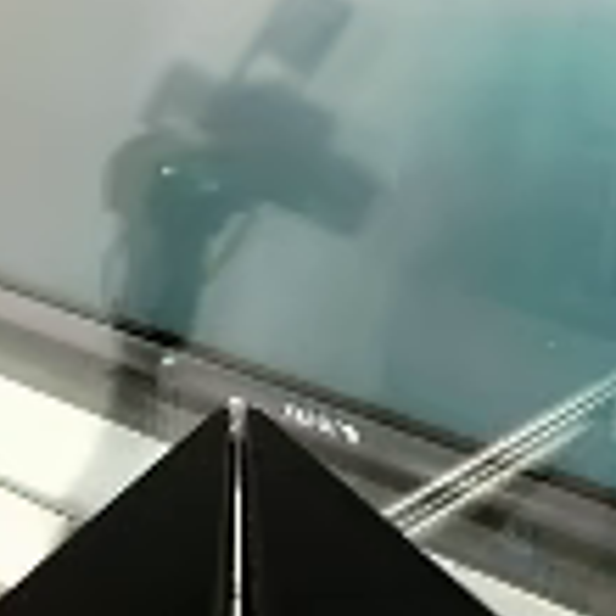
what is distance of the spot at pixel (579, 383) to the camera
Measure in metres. 0.352m.
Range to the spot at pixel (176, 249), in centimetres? 42.2cm.
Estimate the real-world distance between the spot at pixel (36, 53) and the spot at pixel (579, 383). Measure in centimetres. 21.9cm.
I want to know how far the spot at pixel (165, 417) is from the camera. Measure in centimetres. 43.6cm.
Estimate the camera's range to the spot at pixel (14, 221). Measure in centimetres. 46.3cm.
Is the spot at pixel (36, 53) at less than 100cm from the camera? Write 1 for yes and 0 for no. 1
